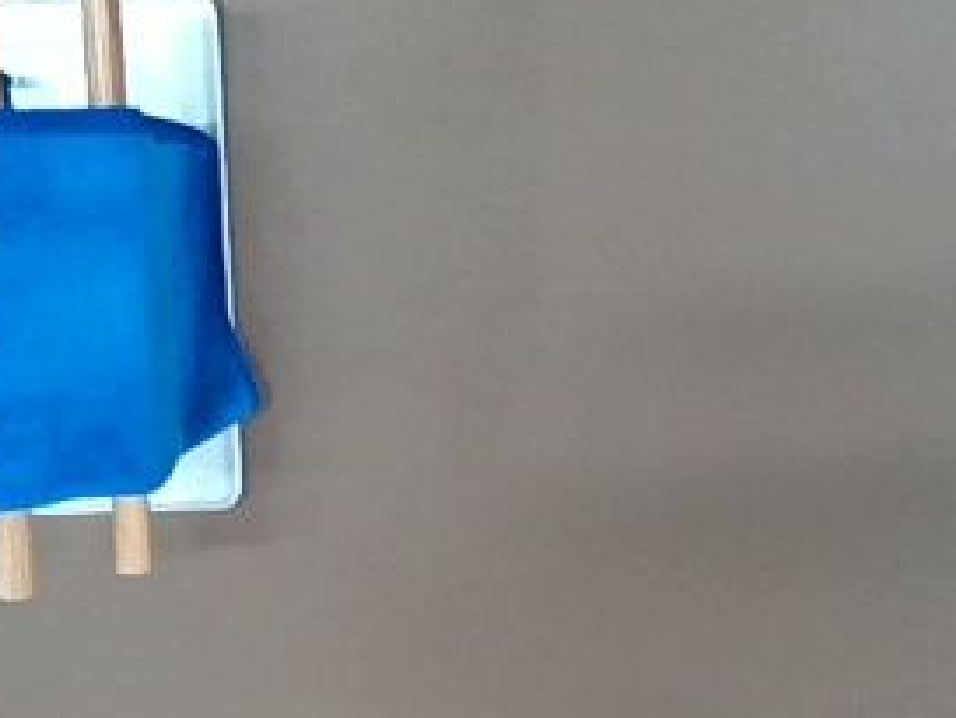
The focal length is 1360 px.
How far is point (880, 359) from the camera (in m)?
0.656
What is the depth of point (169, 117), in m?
0.622
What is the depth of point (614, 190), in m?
0.641
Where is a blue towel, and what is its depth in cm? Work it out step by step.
Location: (106, 362)
Endpoints: (81, 110), (122, 493)
Apparent size = √((122 − 81)² + (493 − 110)²) = 385 px
Real size ≈ 14.7 cm
Depth = focal length × real size ÷ apparent size = 1360 × 14.7 ÷ 385 = 51.9 cm
